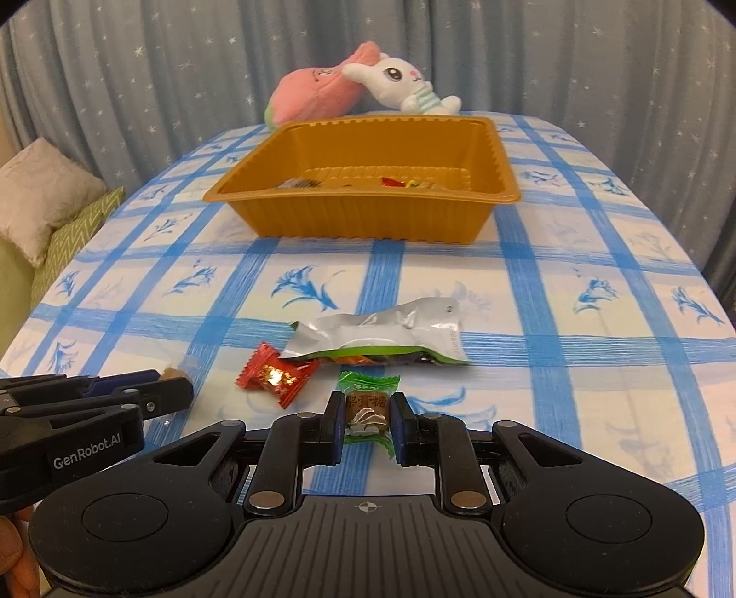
The spot at pixel (x=163, y=267) or the spot at pixel (x=142, y=534), which one's closer? Tell me briefly.
=> The spot at pixel (x=142, y=534), it seems.
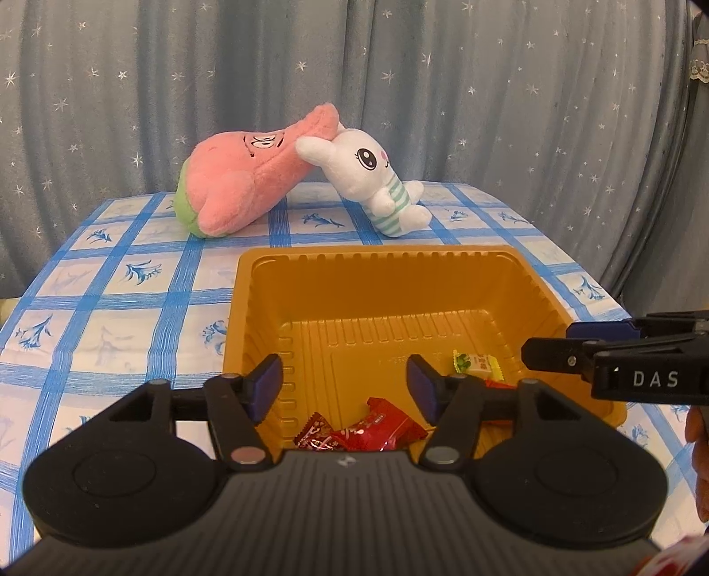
The spot at pixel (x=225, y=134) or the spot at pixel (x=449, y=21), which one's closer? Tell me briefly.
=> The spot at pixel (x=225, y=134), it seems.
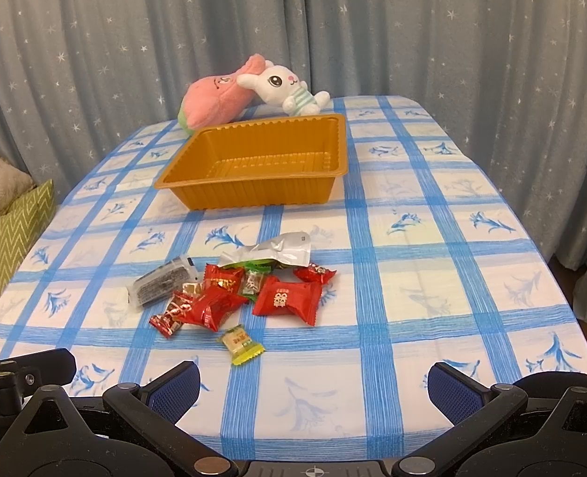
The spot at pixel (x=436, y=6) or the spot at pixel (x=455, y=309), which one's closer? Tell me briefly.
=> The spot at pixel (x=455, y=309), it seems.
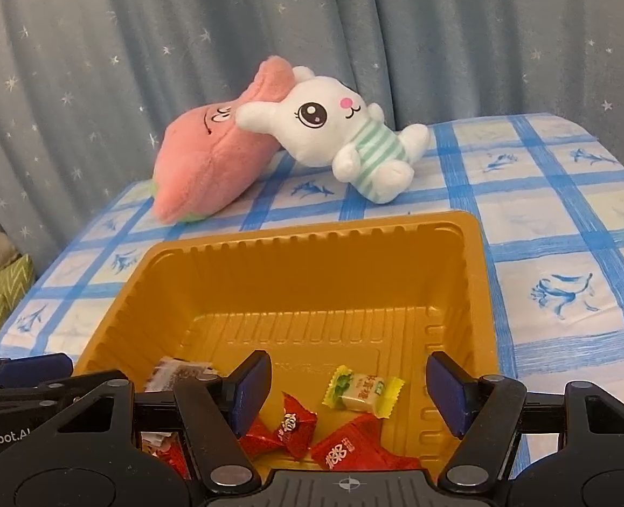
The spot at pixel (x=326, y=180) or the spot at pixel (x=361, y=468), which one's closer? Tell me briefly.
=> The spot at pixel (x=361, y=468), it seems.
